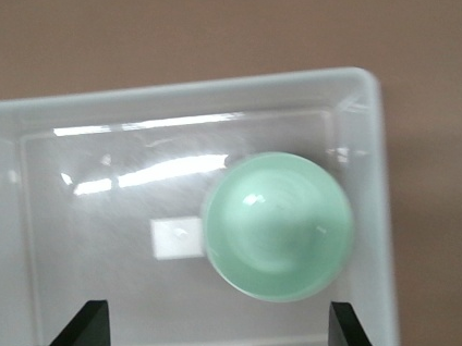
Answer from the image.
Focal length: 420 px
Question: To pick up the green bowl located at column 277, row 215, how wide is it across in millimeters? Answer in a sentence.
Answer: I'd say 126 mm.

Question: Compute the depth of the green bowl located at column 277, row 215 in camera coordinates. Report lengths in millimeters. Tell me briefly.
Answer: Somewhere near 388 mm.

Question: what is distance of the white label located at column 178, row 237 to the camera
Report lengths in millimeters. Answer in a sentence.
Answer: I'd say 393 mm.

